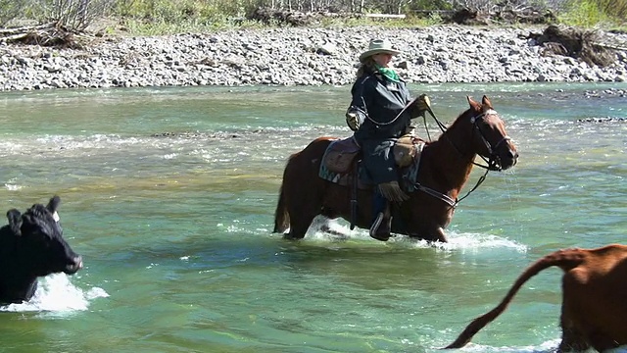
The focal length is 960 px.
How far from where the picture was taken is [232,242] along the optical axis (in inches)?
417

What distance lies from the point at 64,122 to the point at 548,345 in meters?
17.6

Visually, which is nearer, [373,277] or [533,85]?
[373,277]

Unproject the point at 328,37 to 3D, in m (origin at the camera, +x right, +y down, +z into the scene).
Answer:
(0.56, -5.13, 35.62)

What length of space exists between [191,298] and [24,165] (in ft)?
28.2

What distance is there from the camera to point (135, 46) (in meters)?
33.2

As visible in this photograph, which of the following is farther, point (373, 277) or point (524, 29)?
point (524, 29)

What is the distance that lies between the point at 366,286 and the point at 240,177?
6.34 metres

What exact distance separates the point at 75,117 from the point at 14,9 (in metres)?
14.1

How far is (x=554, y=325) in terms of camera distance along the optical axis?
23.9ft

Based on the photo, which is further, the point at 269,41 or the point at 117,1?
the point at 117,1

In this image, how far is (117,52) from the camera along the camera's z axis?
1284 inches

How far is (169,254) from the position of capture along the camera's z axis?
10.0m

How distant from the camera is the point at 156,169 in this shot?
1566cm

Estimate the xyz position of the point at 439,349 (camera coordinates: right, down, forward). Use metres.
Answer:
(0.85, 1.17, 6.50)

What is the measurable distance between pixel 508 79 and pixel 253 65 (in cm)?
867

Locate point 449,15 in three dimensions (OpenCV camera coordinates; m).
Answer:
(6.06, -7.20, 43.00)

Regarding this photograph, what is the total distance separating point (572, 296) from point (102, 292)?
4734 mm

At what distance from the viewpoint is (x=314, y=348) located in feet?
22.7

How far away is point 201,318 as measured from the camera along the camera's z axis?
7.72m

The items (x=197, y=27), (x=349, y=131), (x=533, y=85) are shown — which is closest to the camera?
(x=349, y=131)

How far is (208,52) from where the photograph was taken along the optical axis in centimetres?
3338

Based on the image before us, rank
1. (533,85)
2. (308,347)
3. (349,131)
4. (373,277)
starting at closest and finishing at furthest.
(308,347) < (373,277) < (349,131) < (533,85)
